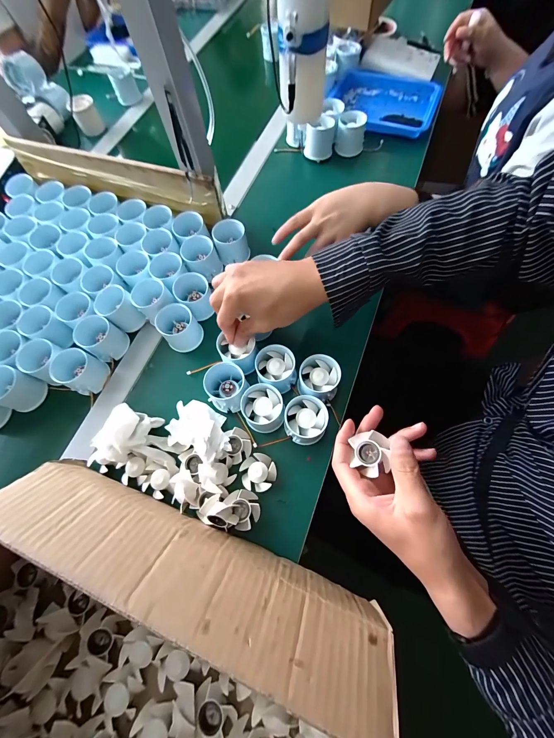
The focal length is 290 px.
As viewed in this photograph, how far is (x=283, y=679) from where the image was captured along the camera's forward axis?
208mm

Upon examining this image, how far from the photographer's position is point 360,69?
662 mm

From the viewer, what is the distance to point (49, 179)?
551 mm

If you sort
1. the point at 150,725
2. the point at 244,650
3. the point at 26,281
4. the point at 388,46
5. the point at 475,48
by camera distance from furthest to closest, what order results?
the point at 388,46 → the point at 475,48 → the point at 26,281 → the point at 150,725 → the point at 244,650

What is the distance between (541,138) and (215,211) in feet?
1.49

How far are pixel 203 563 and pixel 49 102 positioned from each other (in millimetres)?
983

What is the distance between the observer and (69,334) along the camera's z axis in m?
0.43

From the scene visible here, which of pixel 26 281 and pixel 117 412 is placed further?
pixel 26 281

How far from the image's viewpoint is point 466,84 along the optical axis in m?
1.07

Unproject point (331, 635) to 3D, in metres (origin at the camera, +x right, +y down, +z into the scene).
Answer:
(0.046, 0.223, 0.240)

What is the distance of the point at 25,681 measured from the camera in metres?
0.27

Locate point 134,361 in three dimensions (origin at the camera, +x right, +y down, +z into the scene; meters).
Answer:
(-0.218, -0.011, 0.441)

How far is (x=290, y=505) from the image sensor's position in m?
0.35

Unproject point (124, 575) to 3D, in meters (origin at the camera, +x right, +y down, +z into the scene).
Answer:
(-0.128, 0.174, 0.242)

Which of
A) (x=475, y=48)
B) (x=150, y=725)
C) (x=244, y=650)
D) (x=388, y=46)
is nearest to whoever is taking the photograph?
(x=244, y=650)

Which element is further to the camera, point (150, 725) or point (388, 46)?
point (388, 46)

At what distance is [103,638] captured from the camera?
0.978ft

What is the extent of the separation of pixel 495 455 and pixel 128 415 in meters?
0.50

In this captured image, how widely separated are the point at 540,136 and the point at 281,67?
34.2 centimetres

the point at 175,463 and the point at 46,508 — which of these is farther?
the point at 175,463

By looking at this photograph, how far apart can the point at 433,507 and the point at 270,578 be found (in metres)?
0.16

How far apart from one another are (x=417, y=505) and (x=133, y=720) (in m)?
0.34

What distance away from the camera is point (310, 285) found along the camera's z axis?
29.9cm
